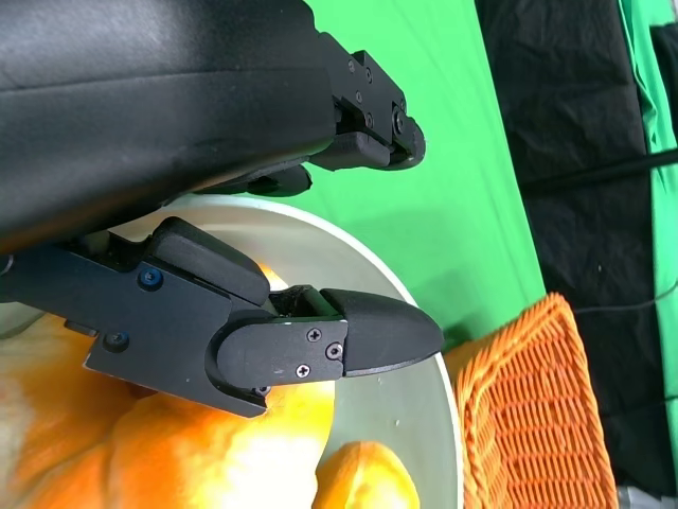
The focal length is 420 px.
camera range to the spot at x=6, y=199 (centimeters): 6
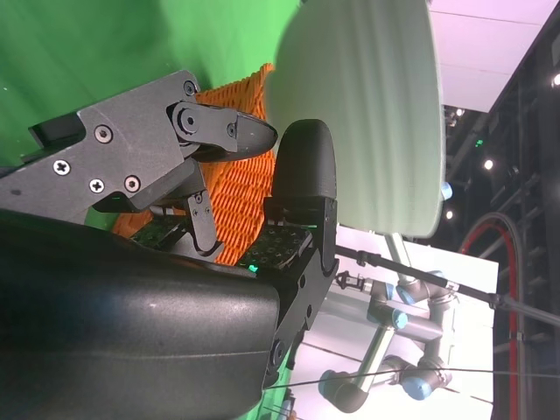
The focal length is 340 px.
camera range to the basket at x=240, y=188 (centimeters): 48
